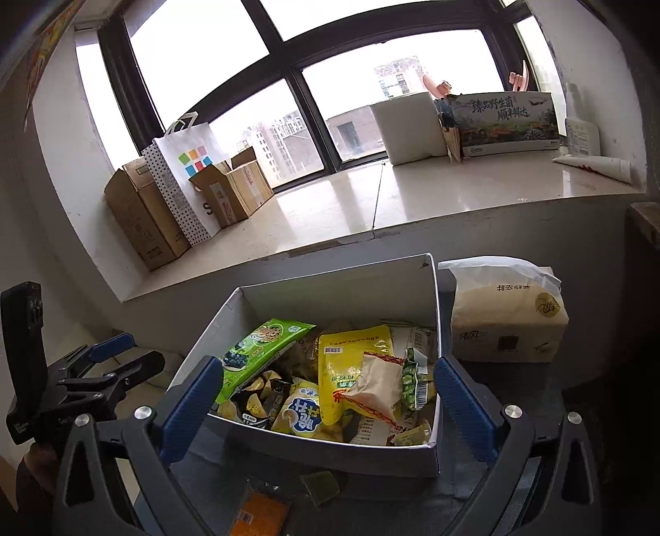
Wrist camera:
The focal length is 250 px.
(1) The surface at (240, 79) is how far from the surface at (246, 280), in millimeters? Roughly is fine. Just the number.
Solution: 782
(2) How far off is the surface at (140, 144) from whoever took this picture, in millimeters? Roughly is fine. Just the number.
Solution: 817
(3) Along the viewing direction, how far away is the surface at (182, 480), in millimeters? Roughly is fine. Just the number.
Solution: 245
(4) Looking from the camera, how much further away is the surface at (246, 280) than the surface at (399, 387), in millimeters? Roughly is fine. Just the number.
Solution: 248
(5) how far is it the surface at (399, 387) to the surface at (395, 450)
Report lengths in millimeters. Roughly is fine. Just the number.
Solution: 93
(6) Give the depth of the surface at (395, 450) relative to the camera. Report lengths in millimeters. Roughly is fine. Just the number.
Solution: 124
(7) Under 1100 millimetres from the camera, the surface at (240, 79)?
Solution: Yep
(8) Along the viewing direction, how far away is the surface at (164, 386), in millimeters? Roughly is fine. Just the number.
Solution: 834
